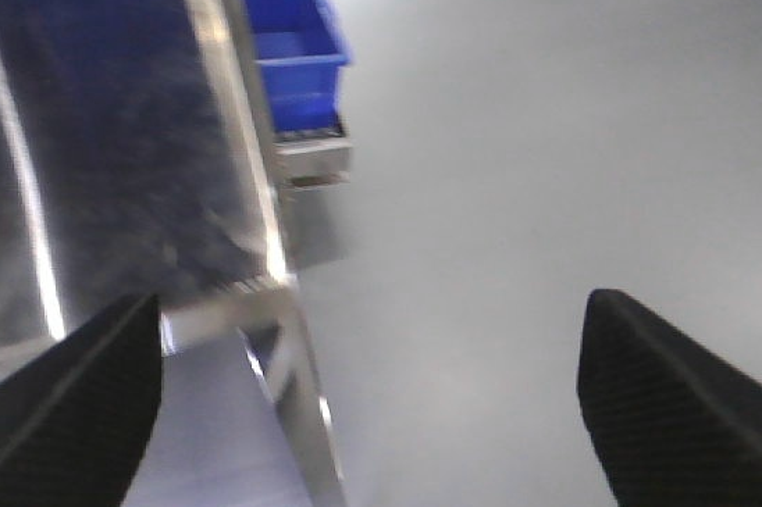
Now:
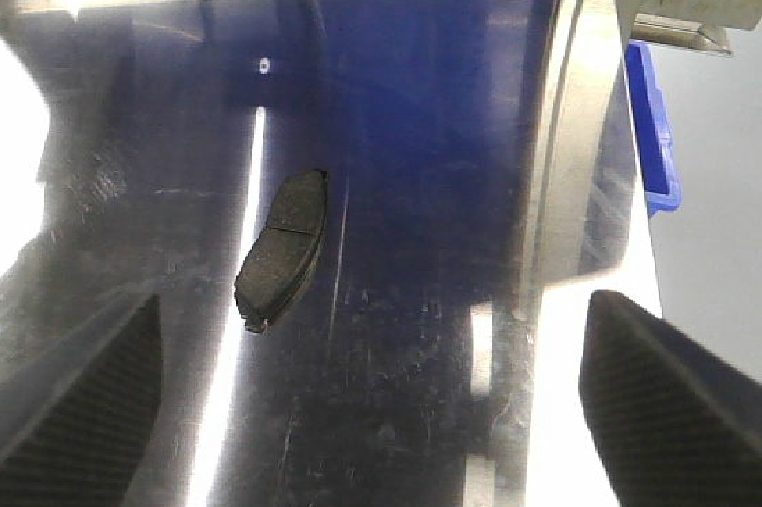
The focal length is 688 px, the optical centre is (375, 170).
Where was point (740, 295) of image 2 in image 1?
[433, 133]
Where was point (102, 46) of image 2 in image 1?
out of view
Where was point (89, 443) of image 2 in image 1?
on the gripper
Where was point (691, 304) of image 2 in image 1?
[401, 152]
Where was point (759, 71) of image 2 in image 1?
out of view
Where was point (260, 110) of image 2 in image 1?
out of view
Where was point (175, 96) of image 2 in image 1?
out of view
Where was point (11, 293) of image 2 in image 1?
out of view
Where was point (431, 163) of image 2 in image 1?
out of view
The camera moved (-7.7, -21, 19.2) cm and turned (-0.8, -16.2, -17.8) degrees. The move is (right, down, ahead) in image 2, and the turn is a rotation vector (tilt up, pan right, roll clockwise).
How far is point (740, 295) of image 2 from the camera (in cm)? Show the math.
Same point in image 1: (433, 133)
Lens distortion: small
With the camera's turn undone = (433, 133) rotated by (0.8, 16.2, 17.8) degrees = (647, 173)
Parallax in y = 173 − 295 = -122 px
Pixels from centre = 173 − 170 = 3 px
Depth = (focal length × move down − pixels from centre × move ahead) ÷ parallax = (688 × (-21) − 3 × 19.2) ÷ (-122) = (-14448 − 57.6) ÷ (-122) = -14505.6 ÷ (-122) = 118.9 cm
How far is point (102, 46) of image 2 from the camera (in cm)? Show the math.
Same point in image 1: out of view, so can't triangulate
Depth by eye ≈ 55.5 cm
